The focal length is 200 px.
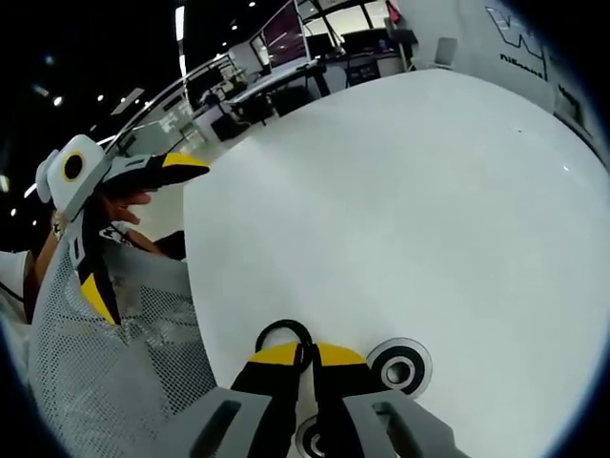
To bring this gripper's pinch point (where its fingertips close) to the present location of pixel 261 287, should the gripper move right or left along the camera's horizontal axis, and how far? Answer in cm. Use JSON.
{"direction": "left", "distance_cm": 4.4}

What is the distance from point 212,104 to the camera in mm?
2584

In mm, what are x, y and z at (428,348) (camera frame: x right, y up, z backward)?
(77, -67, -99)

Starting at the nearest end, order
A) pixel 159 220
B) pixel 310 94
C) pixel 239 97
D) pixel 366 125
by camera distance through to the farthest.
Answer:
pixel 366 125, pixel 239 97, pixel 310 94, pixel 159 220

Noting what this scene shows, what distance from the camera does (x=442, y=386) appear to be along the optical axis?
0.080 m

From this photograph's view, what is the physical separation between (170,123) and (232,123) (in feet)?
7.960

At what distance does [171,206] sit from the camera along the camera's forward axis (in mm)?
2227

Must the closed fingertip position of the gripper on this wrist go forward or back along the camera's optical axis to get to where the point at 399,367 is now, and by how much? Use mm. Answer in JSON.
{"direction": "back", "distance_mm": 38}

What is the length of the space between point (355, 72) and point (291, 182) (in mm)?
1929

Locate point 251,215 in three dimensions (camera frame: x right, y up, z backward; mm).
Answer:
(-68, 34, -236)

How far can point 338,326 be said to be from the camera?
0.130 metres

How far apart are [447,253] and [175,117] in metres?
5.704

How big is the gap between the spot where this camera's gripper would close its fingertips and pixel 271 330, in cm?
3.8

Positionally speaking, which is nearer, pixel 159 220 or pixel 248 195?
pixel 248 195

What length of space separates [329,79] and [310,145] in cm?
187.0

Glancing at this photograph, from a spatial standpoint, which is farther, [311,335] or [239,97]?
[239,97]

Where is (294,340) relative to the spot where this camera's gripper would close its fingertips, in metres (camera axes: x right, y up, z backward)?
(-0.014, -0.009, -0.010)

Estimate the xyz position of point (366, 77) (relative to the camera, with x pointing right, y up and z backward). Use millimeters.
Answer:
(569, 1599, -1394)

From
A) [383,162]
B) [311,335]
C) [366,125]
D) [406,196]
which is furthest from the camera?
[366,125]

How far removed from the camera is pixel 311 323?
13.8cm

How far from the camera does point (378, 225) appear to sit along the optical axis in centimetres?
16.6

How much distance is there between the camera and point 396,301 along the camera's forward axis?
126 mm

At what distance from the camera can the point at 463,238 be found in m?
0.129

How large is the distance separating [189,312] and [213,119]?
11.793ft

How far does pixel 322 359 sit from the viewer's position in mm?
88

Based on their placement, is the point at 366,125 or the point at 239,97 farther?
the point at 239,97

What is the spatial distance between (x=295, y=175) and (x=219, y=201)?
128 millimetres
